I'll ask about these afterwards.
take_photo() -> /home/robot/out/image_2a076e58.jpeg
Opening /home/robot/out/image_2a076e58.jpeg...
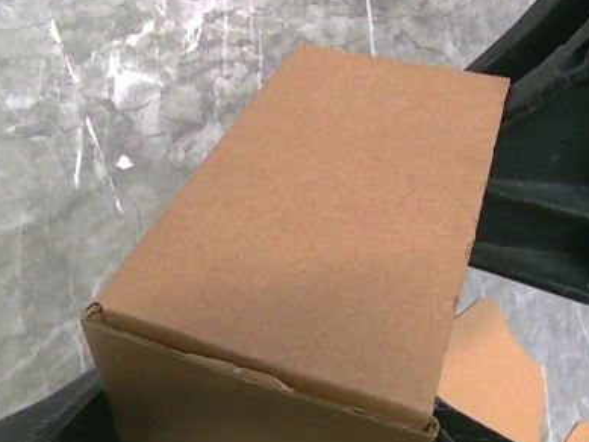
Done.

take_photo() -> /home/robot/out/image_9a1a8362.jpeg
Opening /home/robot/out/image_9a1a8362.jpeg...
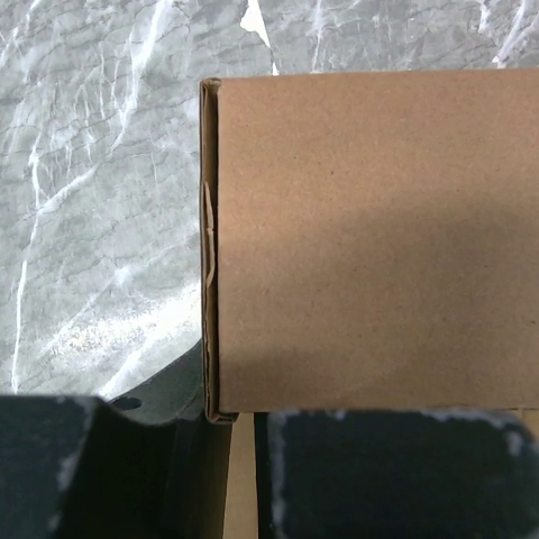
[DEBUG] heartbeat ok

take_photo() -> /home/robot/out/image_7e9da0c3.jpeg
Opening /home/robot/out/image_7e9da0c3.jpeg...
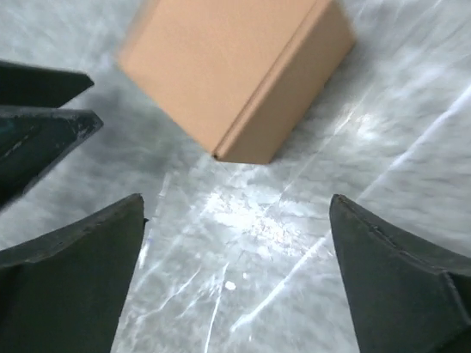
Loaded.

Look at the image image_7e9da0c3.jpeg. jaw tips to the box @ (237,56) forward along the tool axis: 0.078 meters
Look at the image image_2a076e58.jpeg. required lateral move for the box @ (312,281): right
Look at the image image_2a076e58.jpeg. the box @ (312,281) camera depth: 0.102 meters
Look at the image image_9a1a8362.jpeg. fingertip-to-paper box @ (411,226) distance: 0.086 meters
